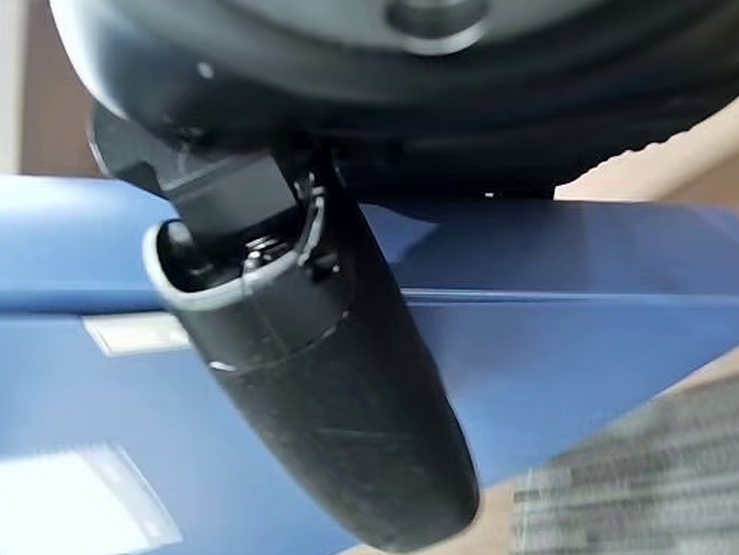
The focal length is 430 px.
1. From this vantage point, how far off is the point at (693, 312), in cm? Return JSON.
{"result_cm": 12.2}
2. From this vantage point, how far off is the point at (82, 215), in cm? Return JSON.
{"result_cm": 11.5}
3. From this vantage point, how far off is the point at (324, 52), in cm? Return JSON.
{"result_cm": 6.6}
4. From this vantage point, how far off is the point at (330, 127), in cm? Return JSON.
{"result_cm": 8.0}
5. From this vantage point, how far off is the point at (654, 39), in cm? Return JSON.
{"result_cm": 6.3}
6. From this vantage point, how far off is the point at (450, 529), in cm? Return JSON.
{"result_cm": 10.4}
